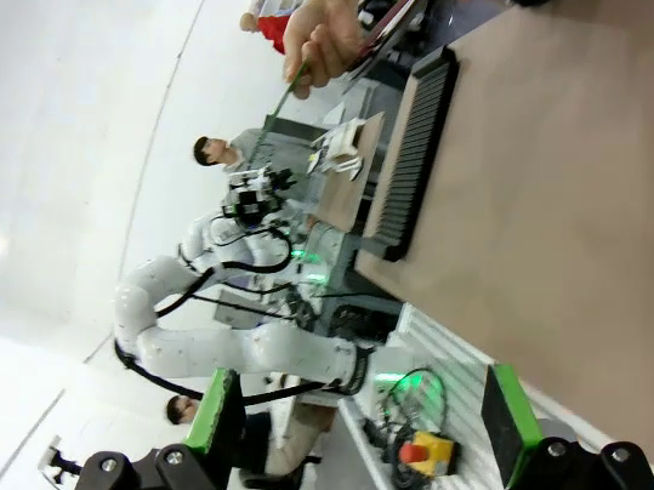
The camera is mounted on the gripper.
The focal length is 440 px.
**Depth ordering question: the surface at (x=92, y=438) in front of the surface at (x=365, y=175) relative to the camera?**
No

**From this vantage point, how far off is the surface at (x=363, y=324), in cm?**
About 255 cm

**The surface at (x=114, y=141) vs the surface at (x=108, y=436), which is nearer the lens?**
The surface at (x=108, y=436)

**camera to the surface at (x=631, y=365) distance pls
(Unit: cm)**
About 31 cm

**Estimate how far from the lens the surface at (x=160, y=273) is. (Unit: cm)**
About 104 cm

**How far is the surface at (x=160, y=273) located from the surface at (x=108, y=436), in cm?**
About 310 cm

